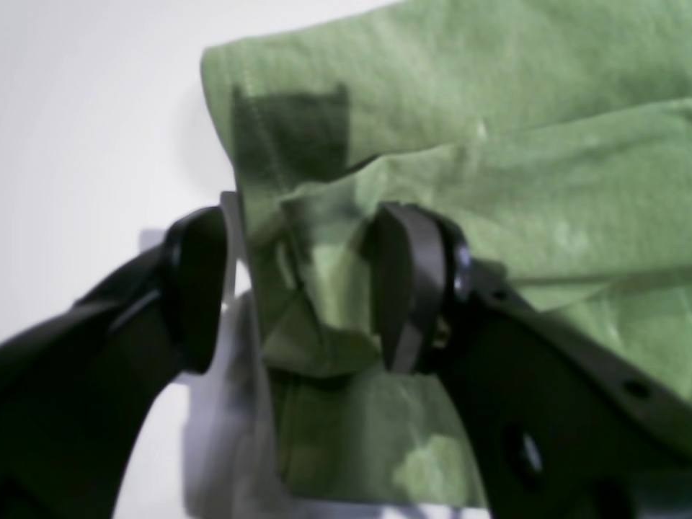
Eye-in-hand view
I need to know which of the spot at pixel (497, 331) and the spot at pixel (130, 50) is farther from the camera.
The spot at pixel (130, 50) is the farther one.
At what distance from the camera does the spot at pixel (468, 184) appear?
Roughly 0.116 m from the viewpoint.
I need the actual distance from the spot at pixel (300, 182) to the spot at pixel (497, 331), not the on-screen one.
Somewhere around 0.072 m.
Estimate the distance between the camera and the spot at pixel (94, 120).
It's roughly 0.149 m from the lens.
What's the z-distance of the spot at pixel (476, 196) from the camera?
The spot at pixel (476, 196) sits about 0.117 m away.
